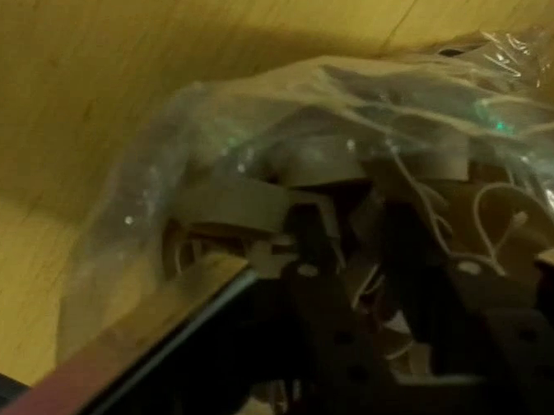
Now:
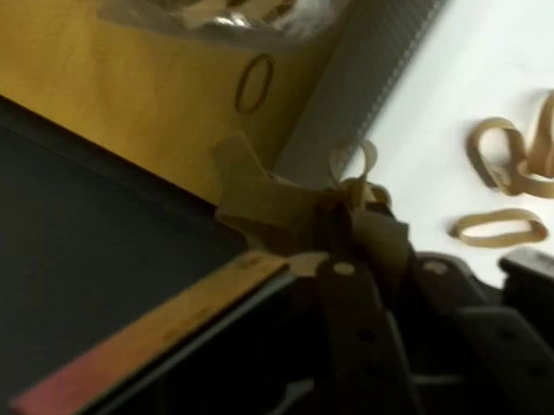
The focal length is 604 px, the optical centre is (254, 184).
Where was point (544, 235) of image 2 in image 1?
out of view
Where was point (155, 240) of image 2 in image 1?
out of view
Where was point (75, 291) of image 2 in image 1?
out of view
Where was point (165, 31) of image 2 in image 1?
hidden
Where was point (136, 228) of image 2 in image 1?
out of view
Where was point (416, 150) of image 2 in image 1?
out of view
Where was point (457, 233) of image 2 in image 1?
out of view
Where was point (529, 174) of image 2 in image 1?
out of view
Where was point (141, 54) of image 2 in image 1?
hidden
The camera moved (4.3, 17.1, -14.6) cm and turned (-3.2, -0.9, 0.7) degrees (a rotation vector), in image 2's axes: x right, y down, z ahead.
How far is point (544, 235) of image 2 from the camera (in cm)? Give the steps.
Match in image 1: out of view, so can't triangulate
Depth by eye: about 40.7 cm
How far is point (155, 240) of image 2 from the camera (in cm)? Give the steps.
Match in image 1: out of view, so can't triangulate
Depth by eye: about 59.1 cm
